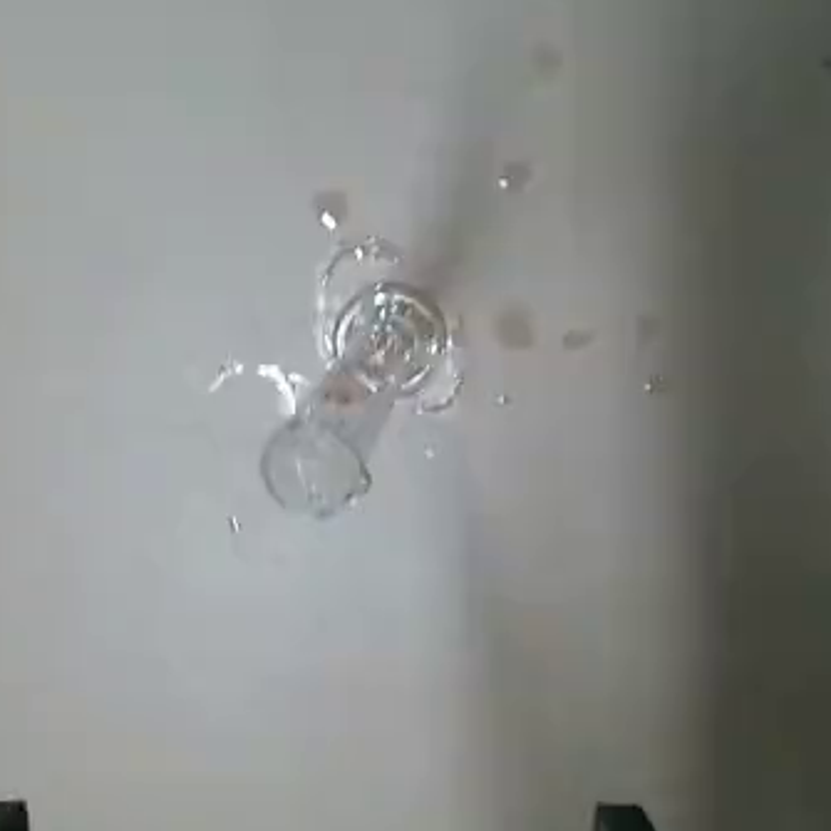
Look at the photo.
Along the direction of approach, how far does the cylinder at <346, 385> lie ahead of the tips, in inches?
15
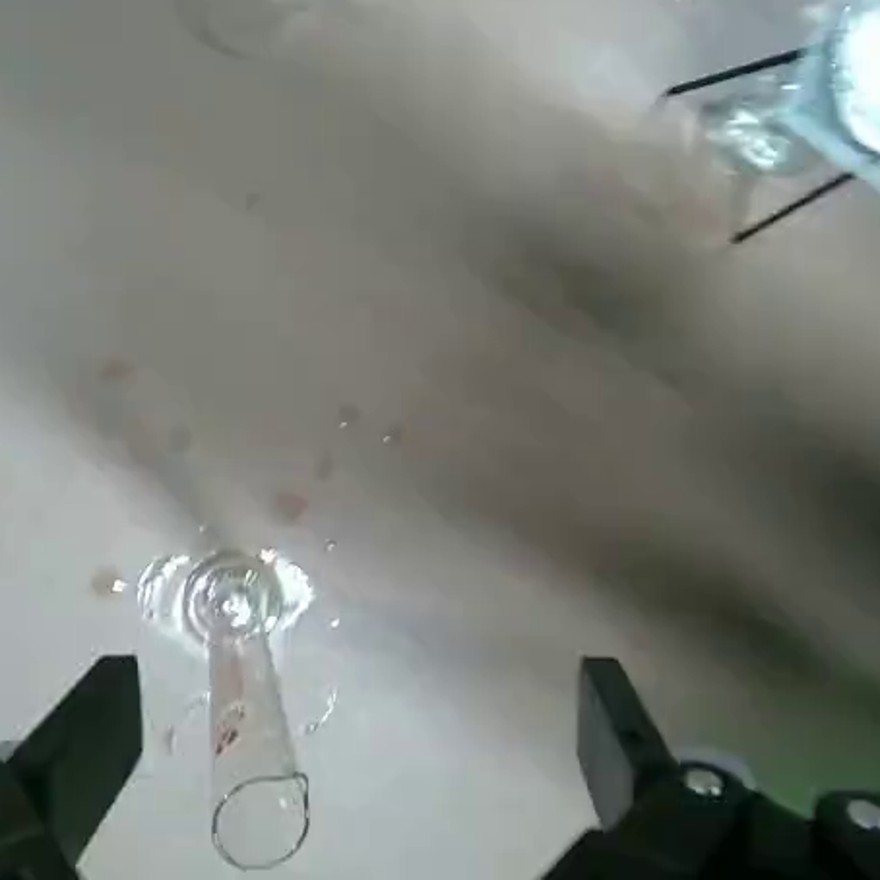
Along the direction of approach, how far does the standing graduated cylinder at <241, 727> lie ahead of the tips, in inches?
4
